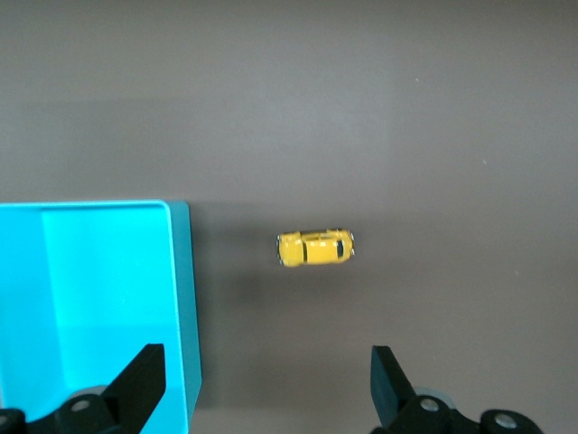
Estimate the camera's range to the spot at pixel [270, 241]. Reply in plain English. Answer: About 52.7 cm from the camera.
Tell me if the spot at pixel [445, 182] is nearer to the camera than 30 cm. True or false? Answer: false
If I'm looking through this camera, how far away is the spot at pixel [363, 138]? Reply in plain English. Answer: Somewhere near 50.1 cm.
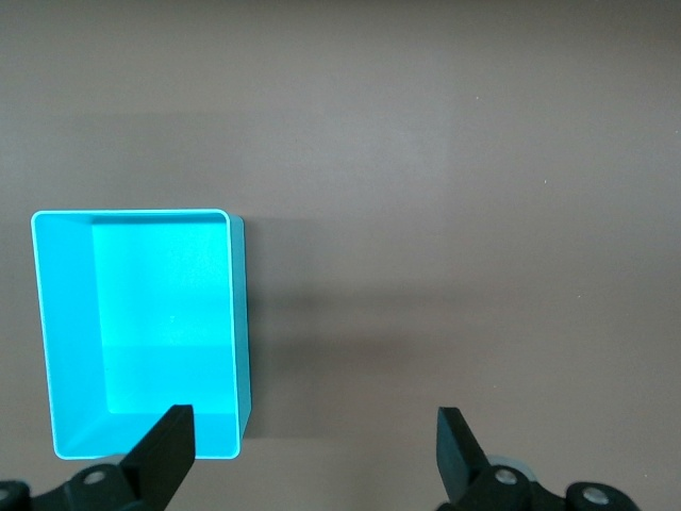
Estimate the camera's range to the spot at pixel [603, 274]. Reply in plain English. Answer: About 60.2 cm from the camera.
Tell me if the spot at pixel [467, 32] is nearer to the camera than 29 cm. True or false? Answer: false
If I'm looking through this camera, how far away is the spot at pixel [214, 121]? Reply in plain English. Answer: Somewhere near 57.9 cm.
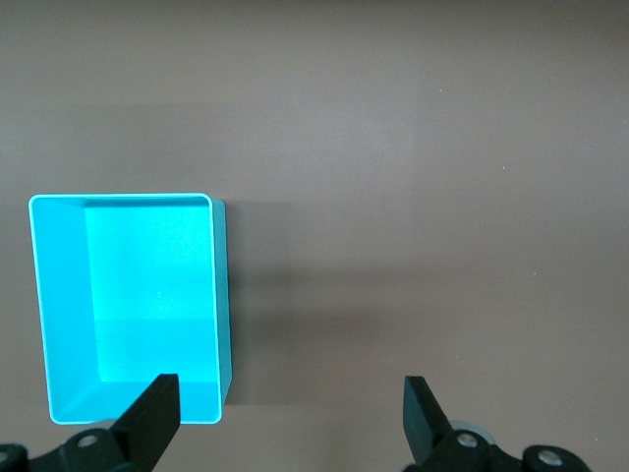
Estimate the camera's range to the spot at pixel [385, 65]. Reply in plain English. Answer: About 56.8 cm from the camera.
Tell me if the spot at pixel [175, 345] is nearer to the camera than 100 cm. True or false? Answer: true
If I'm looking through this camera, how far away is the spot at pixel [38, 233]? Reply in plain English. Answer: Somewhere near 50.0 cm.
